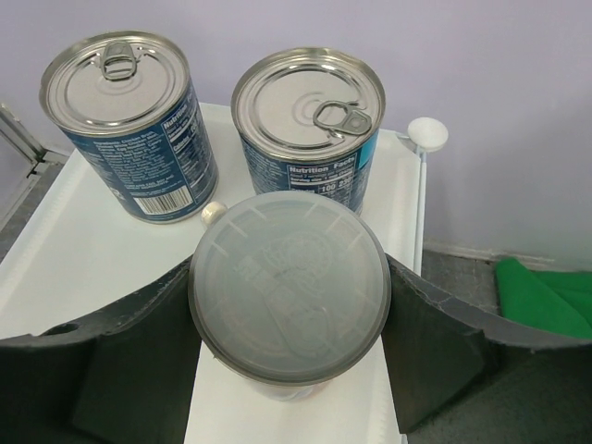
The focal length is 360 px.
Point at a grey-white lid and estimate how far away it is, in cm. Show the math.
Pixel: (290, 277)
Edge pixels: (190, 287), (389, 287)
Apparent size = 389 - 190 = 199 px
Actual size ≈ 6.3 cm
Distance = focal length · actual size / apparent size = 360 · 6.3 / 199 = 11.4 cm
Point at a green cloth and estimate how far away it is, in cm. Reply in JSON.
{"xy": [551, 301], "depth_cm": 52.6}
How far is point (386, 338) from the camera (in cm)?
12.4
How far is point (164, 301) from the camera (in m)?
0.10
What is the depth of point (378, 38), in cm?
32.9
